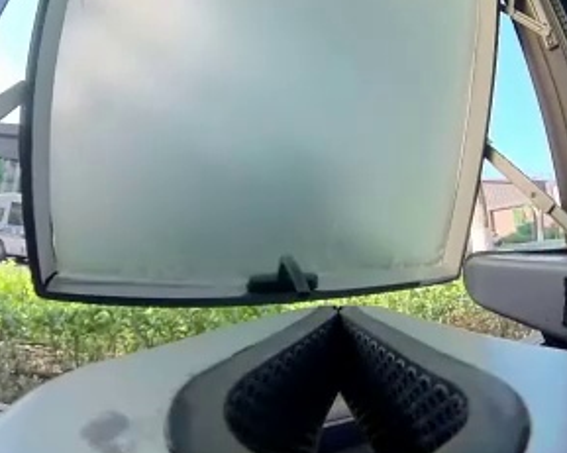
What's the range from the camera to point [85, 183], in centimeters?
40.3 cm
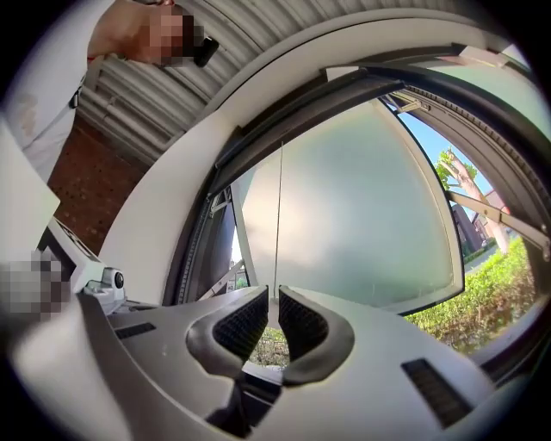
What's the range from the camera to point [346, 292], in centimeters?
36.7 cm
